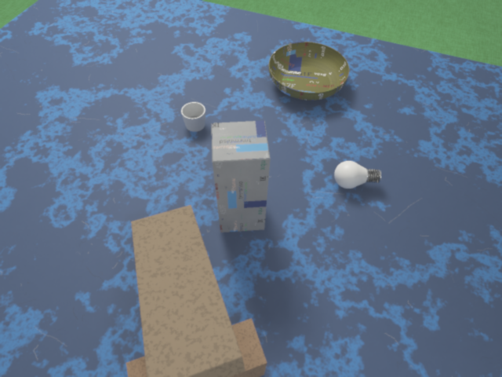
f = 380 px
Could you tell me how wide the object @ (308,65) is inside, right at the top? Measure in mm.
116 millimetres.
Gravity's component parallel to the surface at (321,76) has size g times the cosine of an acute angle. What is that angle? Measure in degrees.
89 degrees.
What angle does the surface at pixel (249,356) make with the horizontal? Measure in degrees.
0 degrees.
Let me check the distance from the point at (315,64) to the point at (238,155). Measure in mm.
334 millimetres.
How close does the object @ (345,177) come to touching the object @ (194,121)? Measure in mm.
186 millimetres.
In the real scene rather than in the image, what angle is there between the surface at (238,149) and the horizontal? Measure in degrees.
0 degrees.
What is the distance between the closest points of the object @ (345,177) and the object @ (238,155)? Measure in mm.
92 millimetres.
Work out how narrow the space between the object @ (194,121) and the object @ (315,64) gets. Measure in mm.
110 millimetres.
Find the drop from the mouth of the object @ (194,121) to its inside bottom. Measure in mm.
22 millimetres.
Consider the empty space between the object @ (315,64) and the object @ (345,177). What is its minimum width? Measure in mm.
116 millimetres.
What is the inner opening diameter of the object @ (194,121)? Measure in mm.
29 millimetres.
